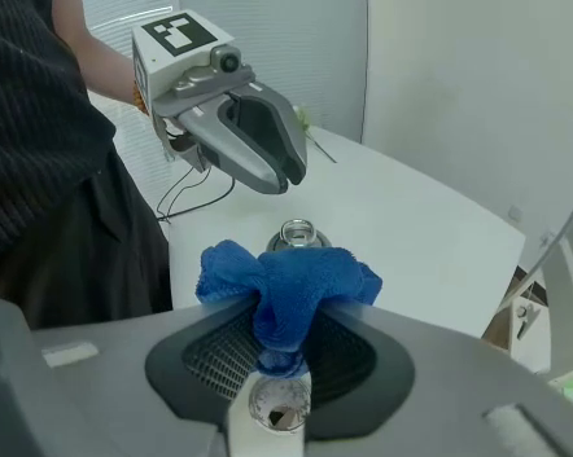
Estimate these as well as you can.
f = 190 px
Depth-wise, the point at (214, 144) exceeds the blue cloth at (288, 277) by 28 millimeters.
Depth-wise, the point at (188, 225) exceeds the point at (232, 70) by 236 millimeters.
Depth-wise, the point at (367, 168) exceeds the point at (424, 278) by 211 millimeters.
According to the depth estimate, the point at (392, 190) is 389 millimeters from the camera.
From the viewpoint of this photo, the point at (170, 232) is 359 millimeters away.
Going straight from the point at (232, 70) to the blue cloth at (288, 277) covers 172 millimeters.
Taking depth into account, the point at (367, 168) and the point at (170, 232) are 474 millimeters apart.
